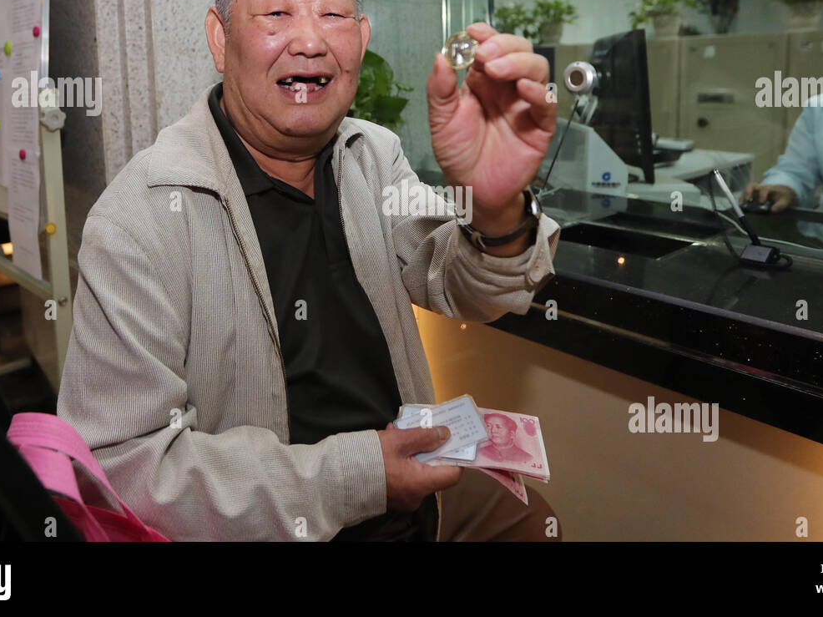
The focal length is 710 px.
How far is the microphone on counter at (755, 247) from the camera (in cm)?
191.4
